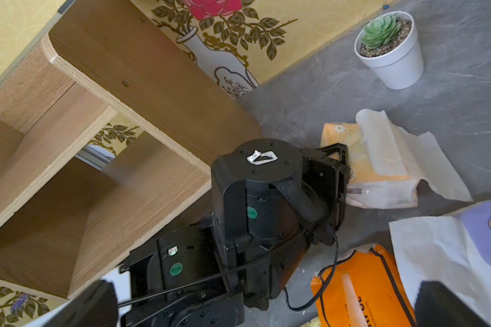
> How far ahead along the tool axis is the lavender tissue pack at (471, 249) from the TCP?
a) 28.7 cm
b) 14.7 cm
b)
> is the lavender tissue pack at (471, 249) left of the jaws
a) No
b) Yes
a)
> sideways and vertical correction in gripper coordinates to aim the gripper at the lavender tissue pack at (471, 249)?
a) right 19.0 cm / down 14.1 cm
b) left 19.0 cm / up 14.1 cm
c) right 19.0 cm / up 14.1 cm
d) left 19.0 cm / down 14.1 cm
a)
